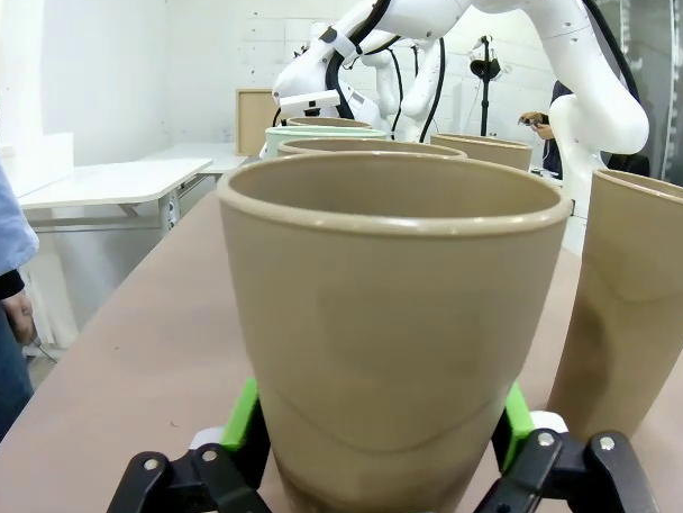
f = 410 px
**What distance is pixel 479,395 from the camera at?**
7.5 centimeters

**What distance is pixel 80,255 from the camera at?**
173.3 centimeters

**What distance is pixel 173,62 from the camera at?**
276.9 centimeters

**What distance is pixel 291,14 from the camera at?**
286.9 centimeters

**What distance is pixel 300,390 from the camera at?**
7.4 centimeters

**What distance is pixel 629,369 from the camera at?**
16.6 centimeters

